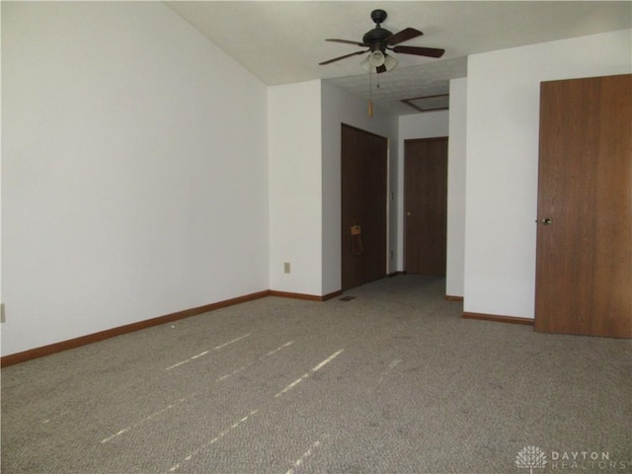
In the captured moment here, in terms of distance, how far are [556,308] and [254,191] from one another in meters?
3.09

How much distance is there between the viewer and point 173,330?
11.9 feet

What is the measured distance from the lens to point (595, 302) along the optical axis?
11.2 ft

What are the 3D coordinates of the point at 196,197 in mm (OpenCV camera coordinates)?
(-1110, -361, 4121)

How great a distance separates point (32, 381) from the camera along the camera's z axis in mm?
2559

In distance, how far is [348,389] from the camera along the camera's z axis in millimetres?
2432

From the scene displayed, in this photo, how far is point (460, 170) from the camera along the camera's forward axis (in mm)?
4773

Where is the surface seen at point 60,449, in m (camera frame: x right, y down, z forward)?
(-1.05, 0.88, 1.84)

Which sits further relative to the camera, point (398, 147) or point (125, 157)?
point (398, 147)

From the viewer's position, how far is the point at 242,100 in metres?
4.66

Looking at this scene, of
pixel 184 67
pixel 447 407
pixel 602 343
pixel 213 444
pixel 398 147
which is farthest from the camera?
pixel 398 147

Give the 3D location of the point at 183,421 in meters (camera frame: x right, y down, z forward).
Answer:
(-0.62, 0.86, 2.08)

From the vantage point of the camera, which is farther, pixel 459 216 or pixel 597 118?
pixel 459 216

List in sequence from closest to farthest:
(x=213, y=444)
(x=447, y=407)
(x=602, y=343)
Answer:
(x=213, y=444) < (x=447, y=407) < (x=602, y=343)

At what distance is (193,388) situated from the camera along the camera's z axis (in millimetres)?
2457

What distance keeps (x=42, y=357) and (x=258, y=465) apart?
2.02 metres

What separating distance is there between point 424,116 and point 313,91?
2.30 meters

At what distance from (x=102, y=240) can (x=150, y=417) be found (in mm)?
1663

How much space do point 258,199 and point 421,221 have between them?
9.00ft

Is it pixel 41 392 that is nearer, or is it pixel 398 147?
pixel 41 392

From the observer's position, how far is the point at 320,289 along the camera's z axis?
15.7 feet

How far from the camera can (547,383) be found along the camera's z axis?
2.50 metres

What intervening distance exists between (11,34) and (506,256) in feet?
13.0
